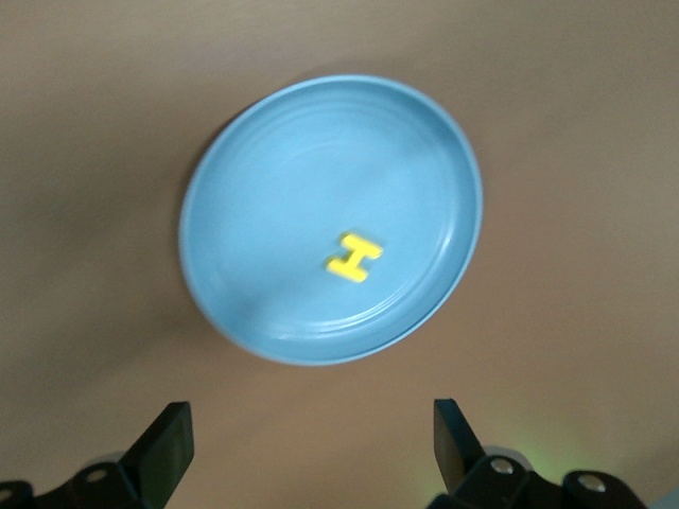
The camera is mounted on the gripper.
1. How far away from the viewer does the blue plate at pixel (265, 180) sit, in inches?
approximately 10 inches
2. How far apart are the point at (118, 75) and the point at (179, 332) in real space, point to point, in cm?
approximately 16 centimetres
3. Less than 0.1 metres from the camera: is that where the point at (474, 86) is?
nope
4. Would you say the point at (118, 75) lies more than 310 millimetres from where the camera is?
nope
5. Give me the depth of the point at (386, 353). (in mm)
approximately 351 millimetres
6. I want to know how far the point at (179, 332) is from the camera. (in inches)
approximately 11 inches
